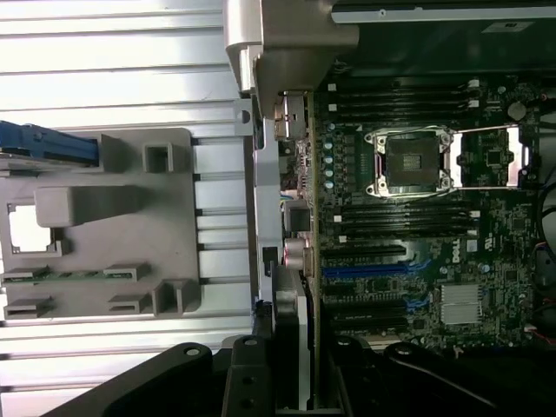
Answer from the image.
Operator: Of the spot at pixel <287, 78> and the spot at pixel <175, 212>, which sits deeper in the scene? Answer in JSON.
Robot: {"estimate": "spot at pixel <175, 212>"}
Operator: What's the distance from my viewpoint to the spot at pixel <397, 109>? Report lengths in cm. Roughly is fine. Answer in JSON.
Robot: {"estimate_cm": 36}
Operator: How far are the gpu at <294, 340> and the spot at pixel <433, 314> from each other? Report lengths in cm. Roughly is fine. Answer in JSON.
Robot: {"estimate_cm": 32}
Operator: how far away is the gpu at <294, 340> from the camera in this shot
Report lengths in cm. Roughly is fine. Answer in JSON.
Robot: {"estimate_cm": 12}
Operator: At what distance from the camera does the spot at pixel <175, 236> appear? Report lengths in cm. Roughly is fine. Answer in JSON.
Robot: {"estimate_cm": 39}
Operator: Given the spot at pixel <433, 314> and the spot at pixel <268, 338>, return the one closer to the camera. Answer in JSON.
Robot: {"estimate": "spot at pixel <268, 338>"}
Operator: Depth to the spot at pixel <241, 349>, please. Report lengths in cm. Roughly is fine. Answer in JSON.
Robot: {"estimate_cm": 10}
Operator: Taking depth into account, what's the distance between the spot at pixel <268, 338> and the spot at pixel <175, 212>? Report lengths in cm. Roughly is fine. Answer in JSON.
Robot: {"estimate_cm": 29}
